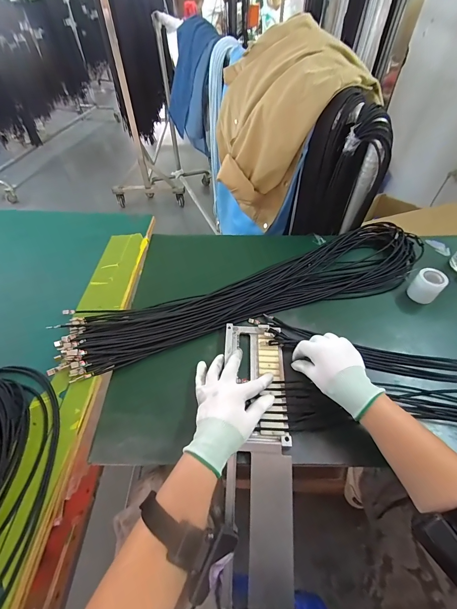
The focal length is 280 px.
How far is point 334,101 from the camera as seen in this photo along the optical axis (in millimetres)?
584

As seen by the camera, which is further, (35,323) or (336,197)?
(35,323)

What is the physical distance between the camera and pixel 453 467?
328 mm

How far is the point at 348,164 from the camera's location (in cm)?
59.5

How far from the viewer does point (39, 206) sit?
7.311 ft

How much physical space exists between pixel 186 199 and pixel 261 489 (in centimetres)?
196.1

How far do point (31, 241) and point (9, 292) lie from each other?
158 millimetres

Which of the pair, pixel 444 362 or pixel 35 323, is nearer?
pixel 444 362

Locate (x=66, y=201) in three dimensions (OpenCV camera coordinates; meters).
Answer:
(-1.333, -0.849, 2.328)

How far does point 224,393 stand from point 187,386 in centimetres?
7.3

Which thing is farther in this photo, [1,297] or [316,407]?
[1,297]

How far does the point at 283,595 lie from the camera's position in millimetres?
347

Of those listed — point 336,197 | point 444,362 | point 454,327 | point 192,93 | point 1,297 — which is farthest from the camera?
point 192,93

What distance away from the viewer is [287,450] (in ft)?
1.297

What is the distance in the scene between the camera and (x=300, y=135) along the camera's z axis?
649mm

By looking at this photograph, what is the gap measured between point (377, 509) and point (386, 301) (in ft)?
1.203

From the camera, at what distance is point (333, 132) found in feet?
1.926

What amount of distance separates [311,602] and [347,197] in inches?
41.82

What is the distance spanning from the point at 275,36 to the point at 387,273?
0.612 meters

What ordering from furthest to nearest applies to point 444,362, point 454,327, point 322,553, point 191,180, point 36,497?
point 191,180
point 322,553
point 454,327
point 444,362
point 36,497

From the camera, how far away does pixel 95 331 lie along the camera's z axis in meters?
0.488

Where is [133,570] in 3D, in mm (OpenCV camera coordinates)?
(-99, 275, 293)

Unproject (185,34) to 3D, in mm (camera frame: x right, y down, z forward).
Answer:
(-164, -1039, 1093)
